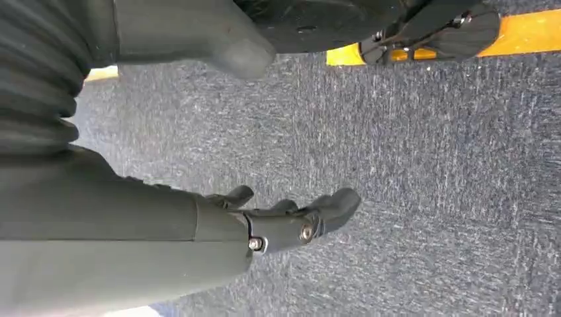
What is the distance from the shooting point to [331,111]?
609 mm

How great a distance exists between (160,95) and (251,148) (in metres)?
0.424

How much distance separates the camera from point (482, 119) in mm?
457

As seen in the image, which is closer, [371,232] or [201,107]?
[371,232]

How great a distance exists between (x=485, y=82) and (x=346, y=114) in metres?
0.237

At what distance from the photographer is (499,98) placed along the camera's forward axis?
44.0 centimetres

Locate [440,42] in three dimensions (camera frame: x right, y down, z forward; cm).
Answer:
(24.7, -18.4, 44.1)

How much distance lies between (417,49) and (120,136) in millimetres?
1127

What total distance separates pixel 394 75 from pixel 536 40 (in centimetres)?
19.6

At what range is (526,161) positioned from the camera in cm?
43.5

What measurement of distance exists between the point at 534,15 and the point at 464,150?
210 mm

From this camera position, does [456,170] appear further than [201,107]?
No

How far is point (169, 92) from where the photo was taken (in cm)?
92.6

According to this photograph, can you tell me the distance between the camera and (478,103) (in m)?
0.456

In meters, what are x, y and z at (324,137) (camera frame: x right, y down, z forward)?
(0.095, -0.052, 0.630)

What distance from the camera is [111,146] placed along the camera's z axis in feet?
4.043

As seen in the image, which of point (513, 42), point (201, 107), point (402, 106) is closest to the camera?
point (513, 42)

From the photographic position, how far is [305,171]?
0.674 metres

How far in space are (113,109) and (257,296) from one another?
0.928 meters

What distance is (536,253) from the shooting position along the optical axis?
0.449m

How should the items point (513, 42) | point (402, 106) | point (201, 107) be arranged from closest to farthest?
point (513, 42), point (402, 106), point (201, 107)

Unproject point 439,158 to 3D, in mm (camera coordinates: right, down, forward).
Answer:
(281, -3, 504)
